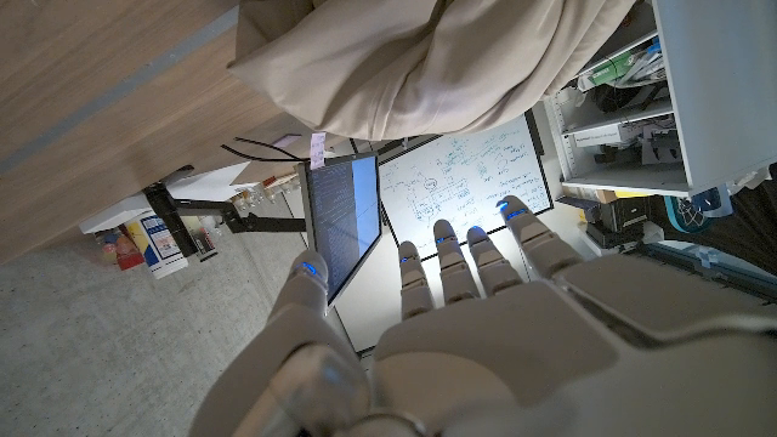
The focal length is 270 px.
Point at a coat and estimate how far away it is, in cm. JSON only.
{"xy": [449, 61], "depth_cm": 18.8}
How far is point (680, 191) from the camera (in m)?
1.19
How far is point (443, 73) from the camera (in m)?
0.19
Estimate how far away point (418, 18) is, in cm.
18.5
